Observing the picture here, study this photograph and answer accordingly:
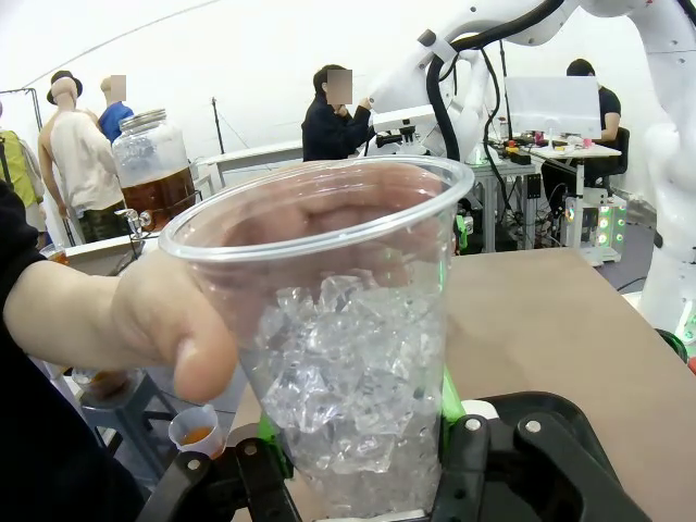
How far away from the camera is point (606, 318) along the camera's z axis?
1.695 ft

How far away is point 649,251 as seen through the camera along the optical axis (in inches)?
100.02

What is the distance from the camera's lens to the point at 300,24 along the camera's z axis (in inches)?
124.38

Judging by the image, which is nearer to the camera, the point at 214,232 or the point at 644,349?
the point at 214,232

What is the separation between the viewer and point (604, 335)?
483 mm

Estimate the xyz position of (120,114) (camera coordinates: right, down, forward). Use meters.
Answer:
(-1.477, -1.049, 1.980)

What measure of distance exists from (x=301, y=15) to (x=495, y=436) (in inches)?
158.01

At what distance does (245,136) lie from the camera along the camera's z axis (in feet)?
11.993

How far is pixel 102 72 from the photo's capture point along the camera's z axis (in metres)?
3.131

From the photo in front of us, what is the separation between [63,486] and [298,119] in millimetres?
3808

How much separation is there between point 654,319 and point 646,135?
35.8 centimetres

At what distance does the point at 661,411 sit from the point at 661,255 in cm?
37.4

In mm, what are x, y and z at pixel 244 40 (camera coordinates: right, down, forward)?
(-1088, -2342, 3187)

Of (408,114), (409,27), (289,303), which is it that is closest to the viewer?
(289,303)

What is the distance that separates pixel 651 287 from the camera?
2.007 feet

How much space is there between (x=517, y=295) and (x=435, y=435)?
0.549 metres

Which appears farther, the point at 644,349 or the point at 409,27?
the point at 409,27

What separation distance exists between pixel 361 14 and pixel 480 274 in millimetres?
3548

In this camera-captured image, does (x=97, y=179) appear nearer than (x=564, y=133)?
Yes

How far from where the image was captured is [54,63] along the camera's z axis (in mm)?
2947

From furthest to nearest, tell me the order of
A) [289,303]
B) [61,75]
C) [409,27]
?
[409,27] > [61,75] > [289,303]

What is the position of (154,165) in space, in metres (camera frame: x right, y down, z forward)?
(-0.412, -0.239, 0.704)

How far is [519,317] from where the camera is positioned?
1.830 ft
